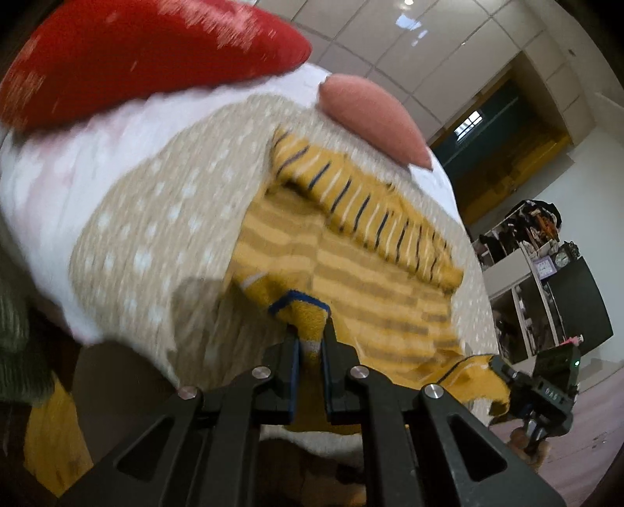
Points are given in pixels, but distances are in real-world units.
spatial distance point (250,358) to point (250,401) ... 14 cm
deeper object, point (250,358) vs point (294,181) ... point (294,181)
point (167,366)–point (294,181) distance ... 26 cm
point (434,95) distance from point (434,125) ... 32 cm
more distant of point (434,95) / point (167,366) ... point (434,95)
